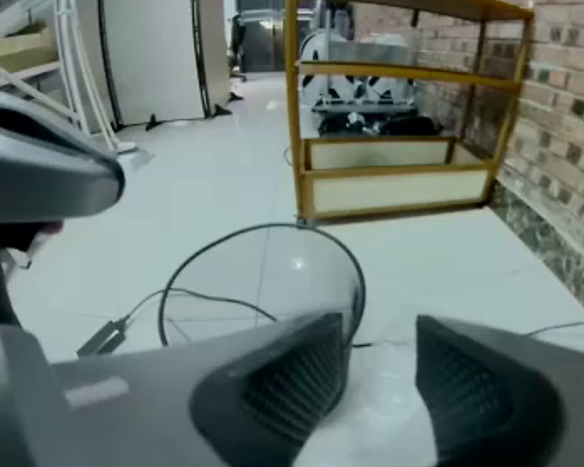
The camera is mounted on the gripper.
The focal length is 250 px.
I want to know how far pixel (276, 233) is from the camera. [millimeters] Looks like 384 mm.
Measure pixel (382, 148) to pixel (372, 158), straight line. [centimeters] ~5.5 cm
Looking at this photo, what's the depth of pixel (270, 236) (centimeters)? The depth is 38.7 cm.
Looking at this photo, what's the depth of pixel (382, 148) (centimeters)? Looks like 87.0 cm.
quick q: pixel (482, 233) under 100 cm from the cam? yes
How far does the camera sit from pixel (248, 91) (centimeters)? About 292.1 cm.
